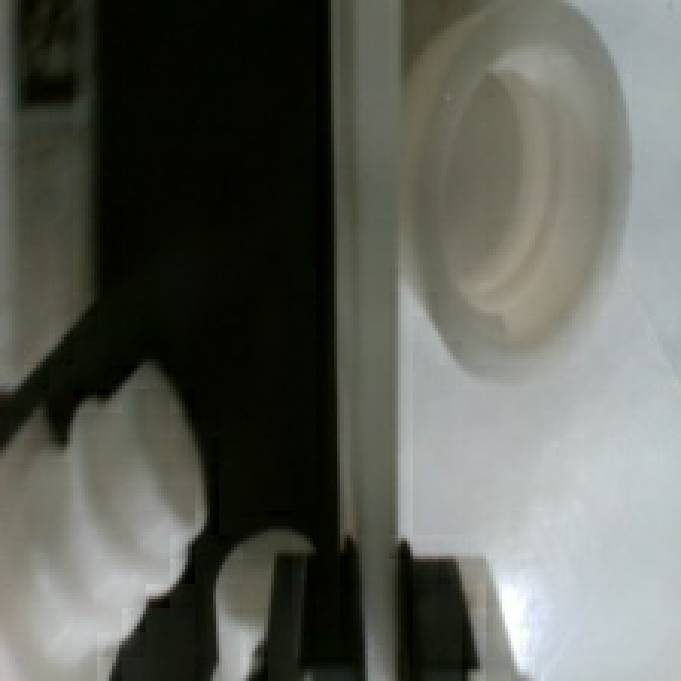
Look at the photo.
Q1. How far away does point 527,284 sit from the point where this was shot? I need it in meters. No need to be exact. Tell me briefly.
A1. In camera coordinates, point 527,284 has a depth of 0.09 m.

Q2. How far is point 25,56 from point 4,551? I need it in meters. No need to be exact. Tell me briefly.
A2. From point 25,56 to point 4,551 it is 0.04 m.

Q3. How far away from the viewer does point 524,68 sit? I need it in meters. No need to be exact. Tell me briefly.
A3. The distance between the lens and point 524,68 is 0.08 m.

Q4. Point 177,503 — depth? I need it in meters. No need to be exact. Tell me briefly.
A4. Point 177,503 has a depth from the camera of 0.08 m.

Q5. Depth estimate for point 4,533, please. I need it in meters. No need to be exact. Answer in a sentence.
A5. As far as I can tell, point 4,533 is 0.08 m from the camera.

